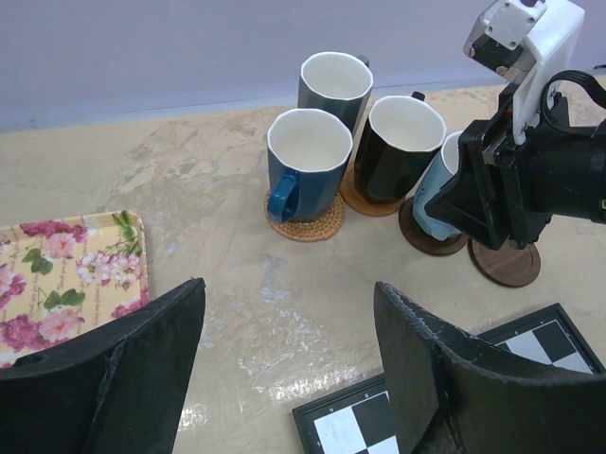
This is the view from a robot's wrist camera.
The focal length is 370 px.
### Where, left or right, would the dark brown coaster at column 509, row 267 be in a left-right mirrored copy of the picture?
Left

### If the black cup at column 404, row 131 is handed over to where the dark blue cup at column 310, row 144 sits, which way does it travel in the image, left or right?
Left

### Which direction word would mislead someone about where the dark blue cup at column 310, row 144 is relative to the light blue cup at column 442, row 169, right or left?
Right

### Going by the picture, should the light blue cup at column 442, row 169 be shifted right or left to make it more off-centre?
Right

### Swinging the camera to the left, is the dark brown coaster at column 509, row 267 lost from view later or earlier than the middle of the current shot?
Earlier

